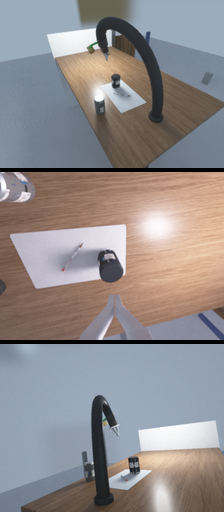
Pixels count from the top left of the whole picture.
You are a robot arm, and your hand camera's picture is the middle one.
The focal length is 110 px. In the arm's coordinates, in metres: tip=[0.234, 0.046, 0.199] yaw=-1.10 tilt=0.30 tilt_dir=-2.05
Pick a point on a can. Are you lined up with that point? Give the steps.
Can: pixel (109, 266)
Where the gripper would land: (98, 237)
Gap right in the picture ≈ 0.019 m
Gap up in the picture ≈ -0.056 m
Picture right, in the arm's axes = (cos(yaw), sin(yaw)) = (cos(-1.10), sin(-1.10)) = (0.454, -0.891)
Picture up, in the arm's axes = (-sin(yaw), cos(yaw)) = (0.891, 0.454)
Move = gap right · picture right + gap up · picture up = 0.019 · (0.454, -0.891) + (-0.056) · (0.891, 0.454) = (-0.041, -0.042) m
Goal = tip + move = (0.234, 0.046) + (-0.041, -0.042) = (0.193, 0.004) m
Length of the move = √((-0.041)² + (-0.042)²) = 0.059 m
Lined up (within 0.02 m)? 0.059 ≥ 0.02, so no
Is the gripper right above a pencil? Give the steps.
Pencil: pixel (71, 257)
Where the gripper would land: (98, 237)
Gap right in the picture ≈ -0.102 m
Gap up in the picture ≈ -0.066 m
Picture right, in the arm's axes = (cos(yaw), sin(yaw)) = (cos(-1.10), sin(-1.10)) = (0.454, -0.891)
Picture up, in the arm's axes = (-sin(yaw), cos(yaw)) = (0.891, 0.454)
Move = gap right · picture right + gap up · picture up = -0.102 · (0.454, -0.891) + (-0.066) · (0.891, 0.454) = (-0.105, 0.061) m
Goal = tip + move = (0.234, 0.046) + (-0.105, 0.061) = (0.129, 0.107) m
Length of the move = √((-0.105)² + 0.061²) = 0.121 m
Lined up (within 0.02 m)? 0.121 ≥ 0.02, so no
